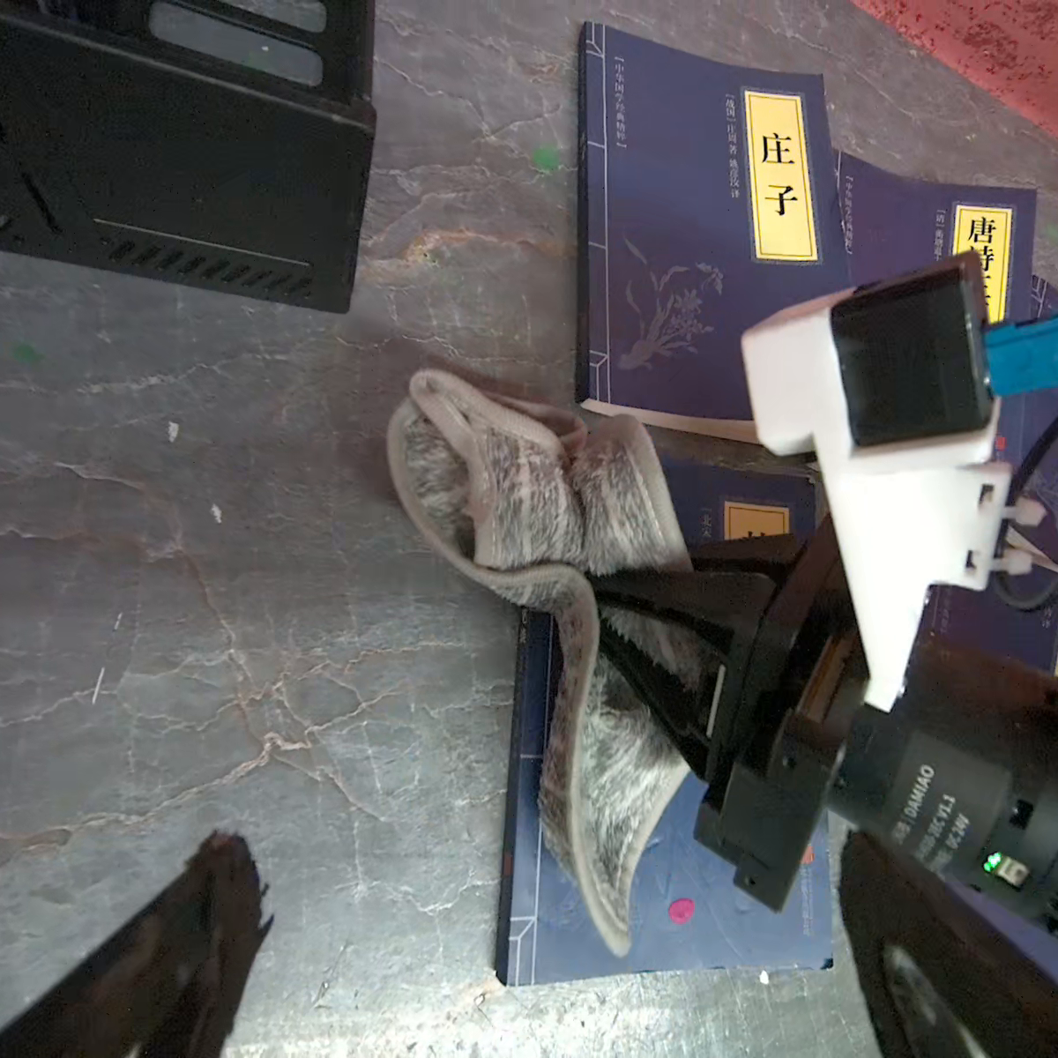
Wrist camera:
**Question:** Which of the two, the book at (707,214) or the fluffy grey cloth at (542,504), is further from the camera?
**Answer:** the book

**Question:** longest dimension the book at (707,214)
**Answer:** approximately 19 cm

